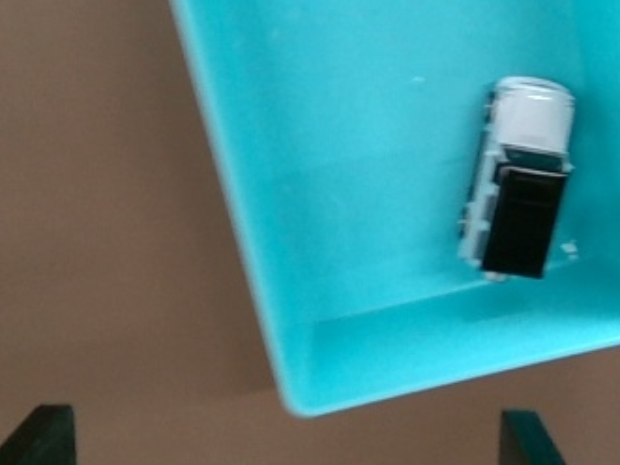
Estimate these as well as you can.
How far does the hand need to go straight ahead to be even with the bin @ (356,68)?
Around 13 inches forward.

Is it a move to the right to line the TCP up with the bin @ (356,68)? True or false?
True

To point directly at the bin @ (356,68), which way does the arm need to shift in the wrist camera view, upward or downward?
Up, toward the bin @ (356,68).

